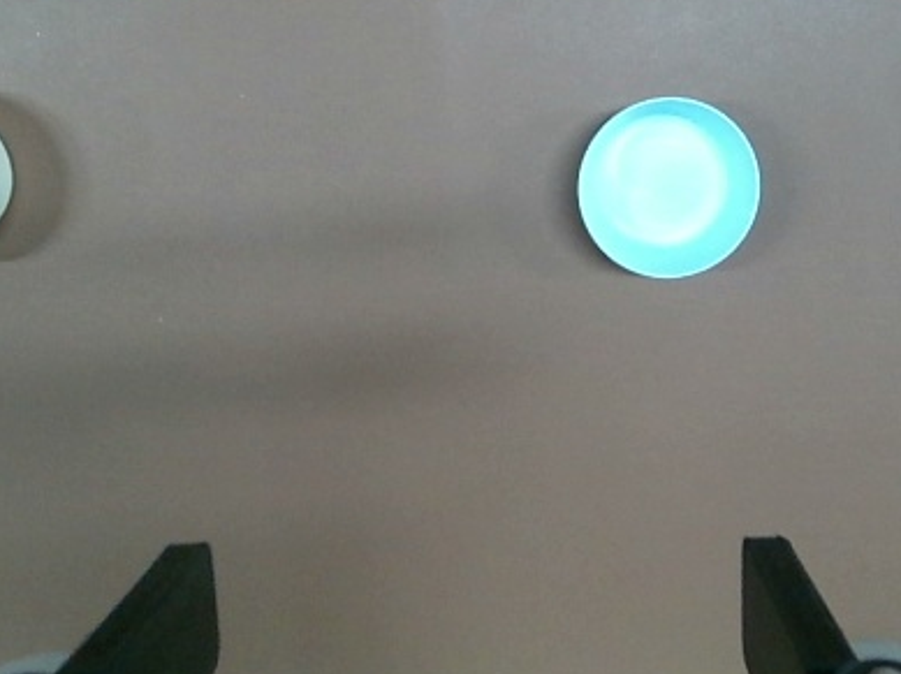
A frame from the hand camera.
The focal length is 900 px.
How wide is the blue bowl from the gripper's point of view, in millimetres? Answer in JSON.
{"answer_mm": 122}
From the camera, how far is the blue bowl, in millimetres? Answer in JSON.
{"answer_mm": 629}
